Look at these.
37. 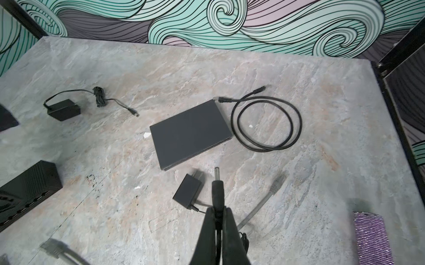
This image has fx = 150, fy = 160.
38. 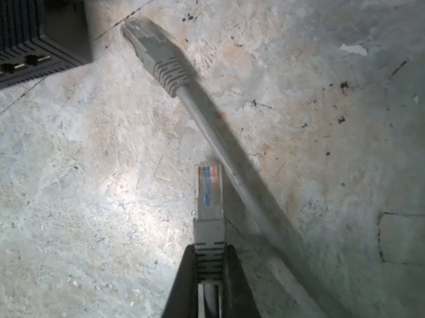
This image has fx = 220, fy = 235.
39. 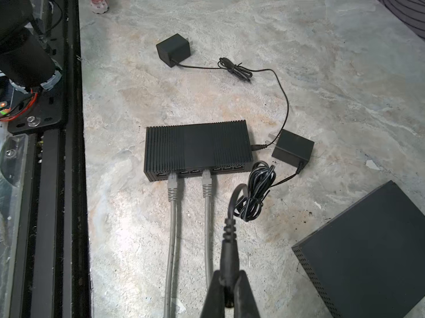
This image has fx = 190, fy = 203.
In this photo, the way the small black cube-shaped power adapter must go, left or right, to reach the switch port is left.
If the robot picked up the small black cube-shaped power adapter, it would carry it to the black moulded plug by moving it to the left in the frame.
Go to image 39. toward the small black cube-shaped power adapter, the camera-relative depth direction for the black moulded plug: farther
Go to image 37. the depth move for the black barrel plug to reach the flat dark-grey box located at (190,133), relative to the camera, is farther
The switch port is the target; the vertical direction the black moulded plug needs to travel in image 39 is up.
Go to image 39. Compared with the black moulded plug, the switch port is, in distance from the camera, farther.
